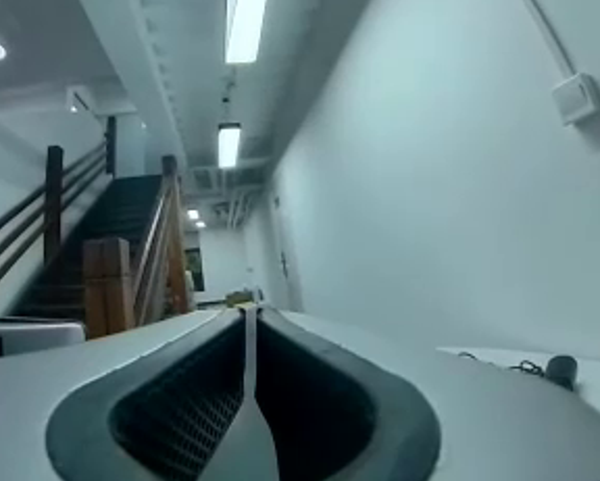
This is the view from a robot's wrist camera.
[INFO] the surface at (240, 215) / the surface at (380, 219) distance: 4.09 m
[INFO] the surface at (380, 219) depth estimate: 1.58 m
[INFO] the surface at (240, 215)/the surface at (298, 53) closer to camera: the surface at (298, 53)
